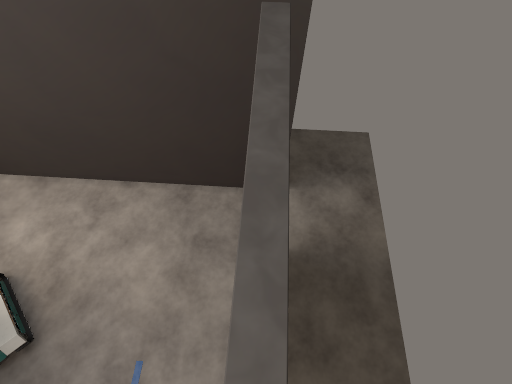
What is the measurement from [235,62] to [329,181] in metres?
1.296

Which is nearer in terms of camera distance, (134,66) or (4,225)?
(134,66)

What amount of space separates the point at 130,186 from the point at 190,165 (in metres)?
0.591

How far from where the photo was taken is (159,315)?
1765 mm

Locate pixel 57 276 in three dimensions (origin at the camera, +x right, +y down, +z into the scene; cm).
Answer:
(-131.9, 56.1, 188.1)

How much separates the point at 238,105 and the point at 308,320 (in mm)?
1342

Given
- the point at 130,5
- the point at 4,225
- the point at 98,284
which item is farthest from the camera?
the point at 4,225

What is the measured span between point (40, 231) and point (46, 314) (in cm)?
60.1

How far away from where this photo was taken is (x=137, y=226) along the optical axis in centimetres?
205.4

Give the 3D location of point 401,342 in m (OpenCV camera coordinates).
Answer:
(0.871, 0.901, 1.694)

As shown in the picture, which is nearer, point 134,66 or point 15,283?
point 134,66

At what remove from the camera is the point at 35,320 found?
1.751 meters

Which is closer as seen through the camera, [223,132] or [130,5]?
[130,5]

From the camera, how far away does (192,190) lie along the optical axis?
220.0cm

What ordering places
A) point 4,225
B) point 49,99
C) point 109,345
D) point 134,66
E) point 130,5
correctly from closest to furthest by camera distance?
point 130,5
point 134,66
point 49,99
point 109,345
point 4,225

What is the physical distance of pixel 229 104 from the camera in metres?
1.461

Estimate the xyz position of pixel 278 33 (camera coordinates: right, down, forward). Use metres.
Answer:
(0.042, -0.295, 0.527)

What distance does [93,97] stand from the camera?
1.479 m

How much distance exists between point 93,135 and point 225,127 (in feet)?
2.779

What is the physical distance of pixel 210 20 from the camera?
3.577 feet

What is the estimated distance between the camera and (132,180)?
7.289 ft

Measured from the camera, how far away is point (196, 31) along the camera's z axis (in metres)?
1.132

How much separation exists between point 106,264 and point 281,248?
1.951 metres
